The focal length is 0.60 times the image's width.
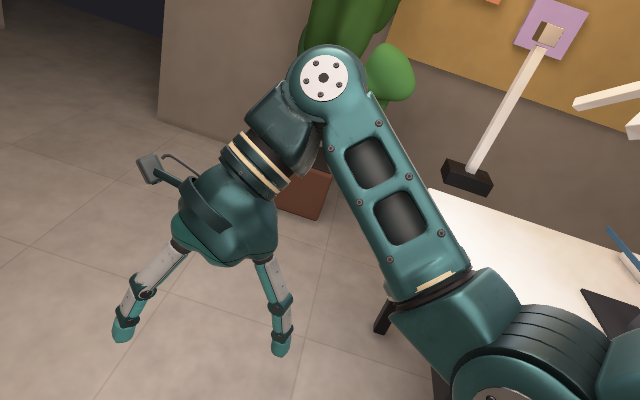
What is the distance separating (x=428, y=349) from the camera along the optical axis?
0.273 metres

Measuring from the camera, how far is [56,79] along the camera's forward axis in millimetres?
2869

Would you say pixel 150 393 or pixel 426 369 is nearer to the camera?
pixel 150 393

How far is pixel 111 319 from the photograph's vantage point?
1445mm

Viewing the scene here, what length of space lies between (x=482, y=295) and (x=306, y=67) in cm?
20.8

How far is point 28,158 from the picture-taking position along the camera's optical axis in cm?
205.5

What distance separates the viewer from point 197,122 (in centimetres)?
275.7

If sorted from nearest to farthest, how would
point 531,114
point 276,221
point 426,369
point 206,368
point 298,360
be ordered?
point 276,221, point 206,368, point 298,360, point 426,369, point 531,114

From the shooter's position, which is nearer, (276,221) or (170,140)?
(276,221)

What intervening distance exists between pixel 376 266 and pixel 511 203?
1.200m

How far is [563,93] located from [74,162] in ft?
9.195

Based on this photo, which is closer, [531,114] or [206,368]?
[206,368]

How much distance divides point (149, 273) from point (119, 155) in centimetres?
226.8

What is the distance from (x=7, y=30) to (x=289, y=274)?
3434 mm

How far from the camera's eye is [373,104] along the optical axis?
0.296 metres

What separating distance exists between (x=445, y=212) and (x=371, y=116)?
1115 millimetres

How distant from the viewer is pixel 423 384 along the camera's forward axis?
5.264ft

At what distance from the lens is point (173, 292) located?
5.324 feet

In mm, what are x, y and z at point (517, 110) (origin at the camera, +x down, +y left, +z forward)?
(-547, -1207, 2382)

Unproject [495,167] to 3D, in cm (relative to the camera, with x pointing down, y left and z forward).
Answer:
(-21.5, -116.3, 258.4)

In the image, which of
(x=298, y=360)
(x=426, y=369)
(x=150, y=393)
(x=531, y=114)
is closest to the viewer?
(x=150, y=393)

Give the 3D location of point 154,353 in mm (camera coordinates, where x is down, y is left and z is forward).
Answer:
(546, 589, 1386)

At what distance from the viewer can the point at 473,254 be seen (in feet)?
3.815
